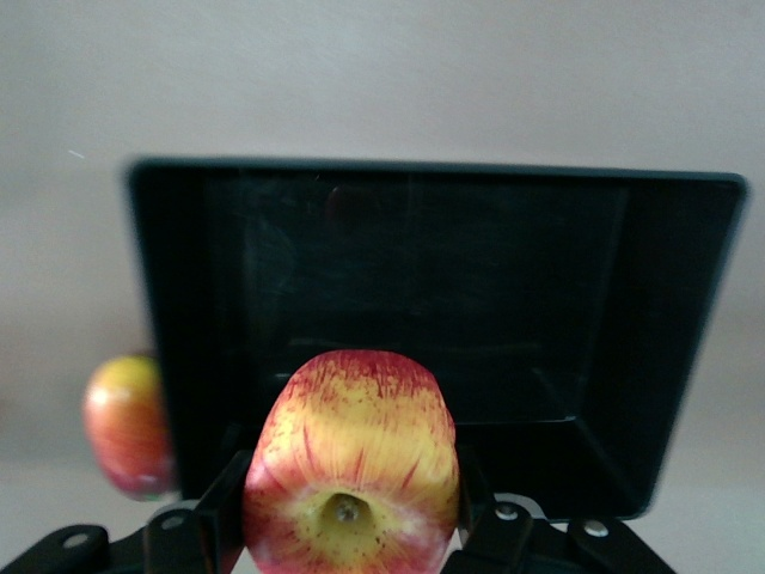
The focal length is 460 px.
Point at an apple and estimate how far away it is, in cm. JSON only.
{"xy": [350, 466], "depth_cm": 12.2}
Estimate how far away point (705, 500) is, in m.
0.47
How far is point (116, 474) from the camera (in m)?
0.33
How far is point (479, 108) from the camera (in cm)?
31.2
